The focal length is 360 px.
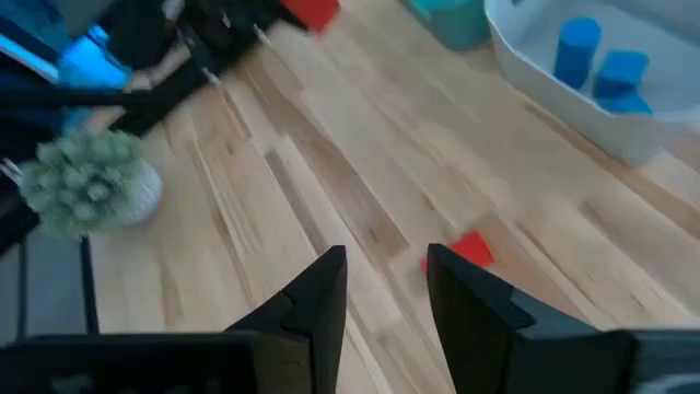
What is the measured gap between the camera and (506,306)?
0.07 m

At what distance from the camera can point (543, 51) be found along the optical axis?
38.3 centimetres

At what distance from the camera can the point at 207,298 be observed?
424 mm

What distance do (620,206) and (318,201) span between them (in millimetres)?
295

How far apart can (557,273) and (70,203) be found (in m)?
0.53

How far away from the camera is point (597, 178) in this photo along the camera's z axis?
317 millimetres

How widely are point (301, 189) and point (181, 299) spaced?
0.667 ft

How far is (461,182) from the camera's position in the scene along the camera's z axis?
14.33 inches

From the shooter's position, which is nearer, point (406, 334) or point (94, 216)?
point (406, 334)

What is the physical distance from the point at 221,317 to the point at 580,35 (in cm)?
45.7

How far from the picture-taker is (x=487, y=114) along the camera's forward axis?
0.38 metres

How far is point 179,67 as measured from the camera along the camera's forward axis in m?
0.62

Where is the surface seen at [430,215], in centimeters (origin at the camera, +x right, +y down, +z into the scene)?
(7.5, 1.8, 36.2)

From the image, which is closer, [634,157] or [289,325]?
[289,325]

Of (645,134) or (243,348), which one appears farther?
(645,134)

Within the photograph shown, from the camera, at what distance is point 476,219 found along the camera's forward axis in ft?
1.13

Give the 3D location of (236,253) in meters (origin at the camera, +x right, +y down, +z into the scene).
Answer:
(-0.147, 0.068, 0.435)
